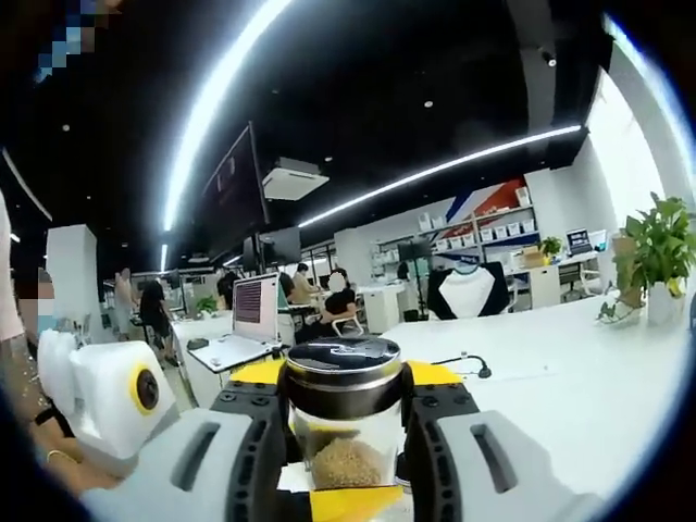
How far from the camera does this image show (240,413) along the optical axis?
2.16 inches

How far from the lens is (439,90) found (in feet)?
6.101

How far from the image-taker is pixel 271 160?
2.796 meters

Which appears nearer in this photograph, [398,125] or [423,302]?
[398,125]

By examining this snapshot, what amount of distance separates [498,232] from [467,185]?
4.577 feet

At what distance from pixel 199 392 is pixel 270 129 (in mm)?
2812

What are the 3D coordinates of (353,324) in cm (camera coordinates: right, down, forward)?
(9.5, 65.8, 228.6)

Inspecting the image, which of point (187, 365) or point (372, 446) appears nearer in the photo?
point (372, 446)

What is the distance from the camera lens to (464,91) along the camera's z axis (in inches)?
72.64

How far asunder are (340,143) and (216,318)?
2794 millimetres

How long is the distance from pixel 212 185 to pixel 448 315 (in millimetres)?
1323

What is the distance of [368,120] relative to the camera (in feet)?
7.704

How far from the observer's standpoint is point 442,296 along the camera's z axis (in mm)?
1182

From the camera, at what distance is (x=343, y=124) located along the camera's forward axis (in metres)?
2.369

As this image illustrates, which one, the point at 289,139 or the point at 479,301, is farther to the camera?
the point at 289,139

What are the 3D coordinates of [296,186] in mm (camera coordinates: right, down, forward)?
(-739, -1131, 3333)

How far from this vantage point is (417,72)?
1599 mm
